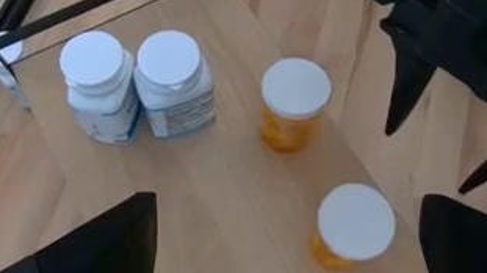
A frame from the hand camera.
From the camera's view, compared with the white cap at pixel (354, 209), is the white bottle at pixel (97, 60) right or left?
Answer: left
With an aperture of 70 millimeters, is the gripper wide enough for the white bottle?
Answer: yes
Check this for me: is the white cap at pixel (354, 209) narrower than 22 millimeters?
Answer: no
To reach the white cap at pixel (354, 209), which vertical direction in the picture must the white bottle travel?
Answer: down
